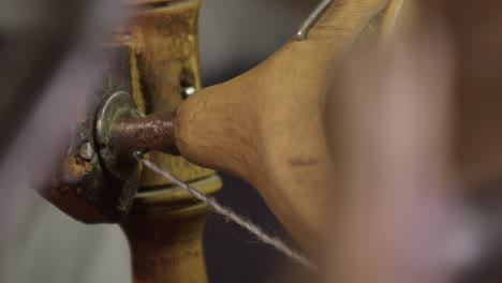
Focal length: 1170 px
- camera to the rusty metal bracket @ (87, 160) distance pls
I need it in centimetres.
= 48.1
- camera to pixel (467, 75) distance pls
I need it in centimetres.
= 35.6
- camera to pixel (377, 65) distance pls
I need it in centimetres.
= 37.0
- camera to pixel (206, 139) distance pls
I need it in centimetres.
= 44.7
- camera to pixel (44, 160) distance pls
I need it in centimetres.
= 48.0
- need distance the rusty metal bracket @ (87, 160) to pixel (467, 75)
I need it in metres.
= 0.184
